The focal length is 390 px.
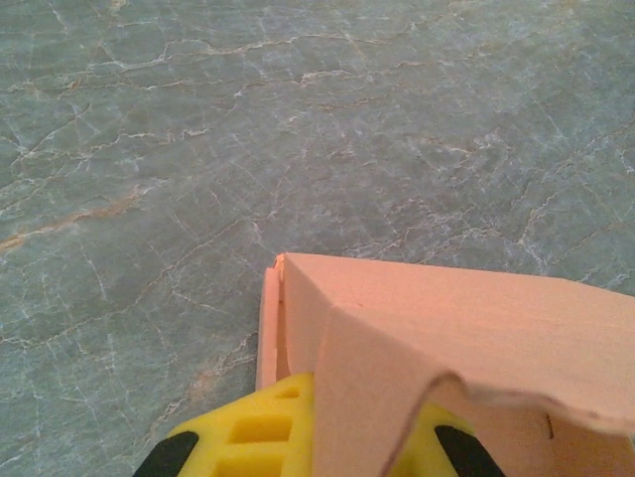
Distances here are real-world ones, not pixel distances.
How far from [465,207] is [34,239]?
0.793 feet

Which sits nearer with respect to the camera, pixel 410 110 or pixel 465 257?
pixel 465 257

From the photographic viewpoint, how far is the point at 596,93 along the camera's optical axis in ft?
1.140

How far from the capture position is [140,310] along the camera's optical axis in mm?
179

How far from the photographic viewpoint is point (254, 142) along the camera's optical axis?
0.779ft

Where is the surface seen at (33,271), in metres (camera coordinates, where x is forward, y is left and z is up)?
(0.177, 0.128, -0.015)

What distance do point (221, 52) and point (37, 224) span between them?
0.161 m

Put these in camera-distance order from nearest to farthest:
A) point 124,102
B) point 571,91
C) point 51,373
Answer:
point 51,373
point 124,102
point 571,91

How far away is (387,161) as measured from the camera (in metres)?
0.255

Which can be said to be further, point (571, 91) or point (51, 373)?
point (571, 91)

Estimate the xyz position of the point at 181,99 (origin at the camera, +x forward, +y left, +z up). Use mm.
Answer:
(240, 81, 86)

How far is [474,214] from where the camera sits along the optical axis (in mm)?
251

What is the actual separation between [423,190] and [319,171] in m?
0.068

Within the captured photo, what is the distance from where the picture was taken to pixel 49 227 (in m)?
0.187

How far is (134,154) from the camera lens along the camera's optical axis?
215 millimetres

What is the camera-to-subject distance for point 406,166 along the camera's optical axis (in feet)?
0.840

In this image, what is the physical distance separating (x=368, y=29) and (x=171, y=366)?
0.288 meters
